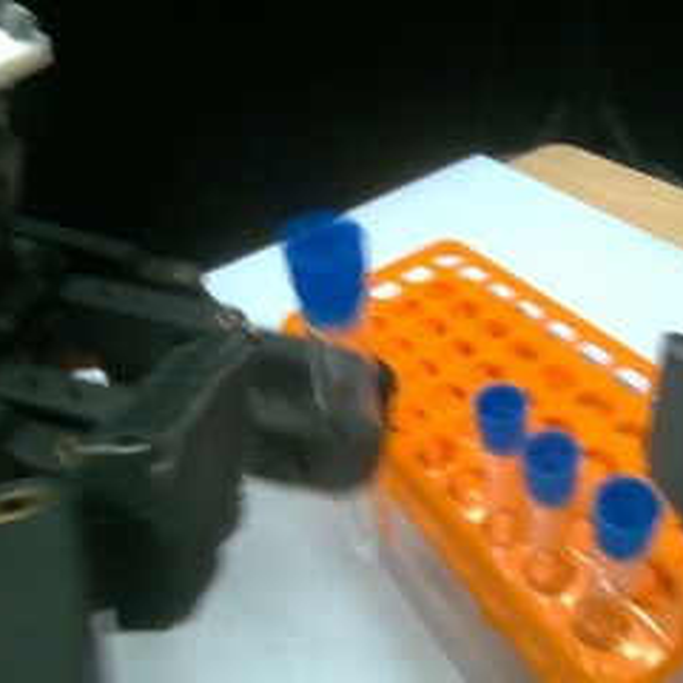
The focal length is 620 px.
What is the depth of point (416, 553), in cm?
27.9
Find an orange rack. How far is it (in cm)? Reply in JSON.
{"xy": [468, 331], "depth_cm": 31.6}
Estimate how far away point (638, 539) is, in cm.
14.8
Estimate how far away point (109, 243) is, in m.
0.180
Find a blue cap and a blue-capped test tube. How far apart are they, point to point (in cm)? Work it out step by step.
Blue cap: pixel (627, 513), depth ≈ 14.8 cm
Blue-capped test tube: pixel (502, 402), depth ≈ 18.4 cm
Offset in the image plane ≈ 3.3 cm
Depth offset = 18.4 − 14.8 = 3.6 cm
Distance = √(offset in the image plane² + depth offset²) = √(3.3² + 3.6²) = 4.9 cm
